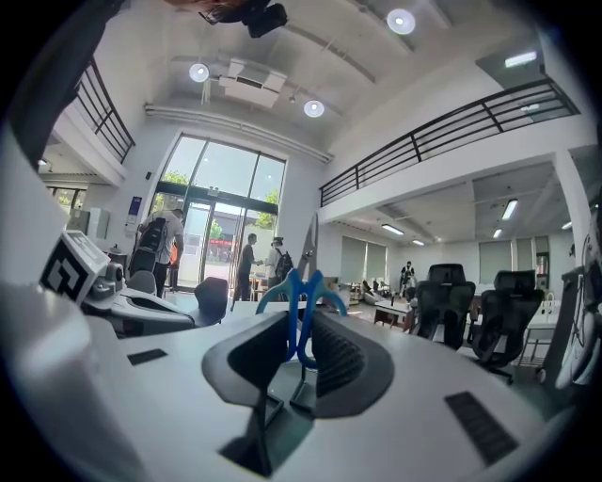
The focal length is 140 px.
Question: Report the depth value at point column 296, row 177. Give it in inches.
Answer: Around 173.9 inches.

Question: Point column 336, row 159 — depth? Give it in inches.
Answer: Around 169.9 inches.

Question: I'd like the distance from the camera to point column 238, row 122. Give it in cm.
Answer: Around 318.8 centimeters.

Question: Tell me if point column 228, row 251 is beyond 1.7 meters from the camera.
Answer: Yes.

